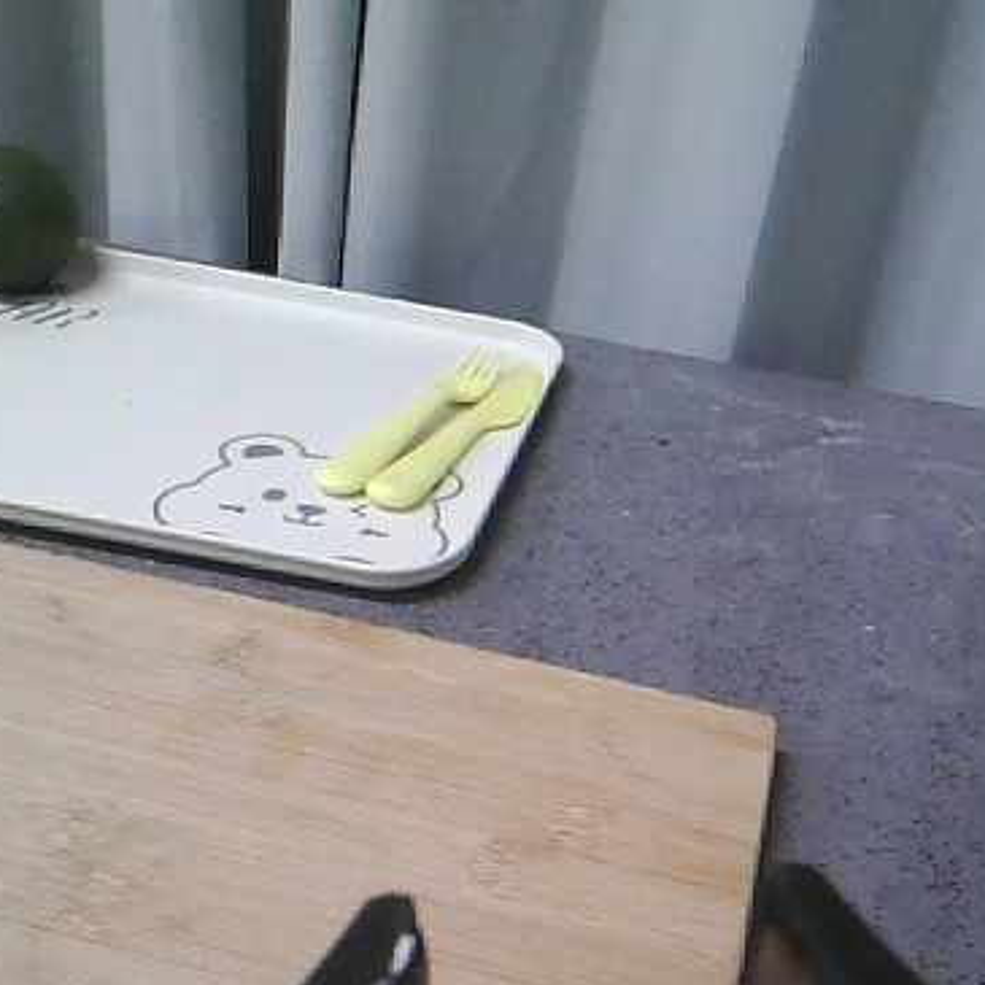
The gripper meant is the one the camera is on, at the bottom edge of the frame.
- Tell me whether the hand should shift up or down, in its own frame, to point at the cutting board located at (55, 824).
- Down
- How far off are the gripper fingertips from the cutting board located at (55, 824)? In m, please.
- Around 0.273 metres
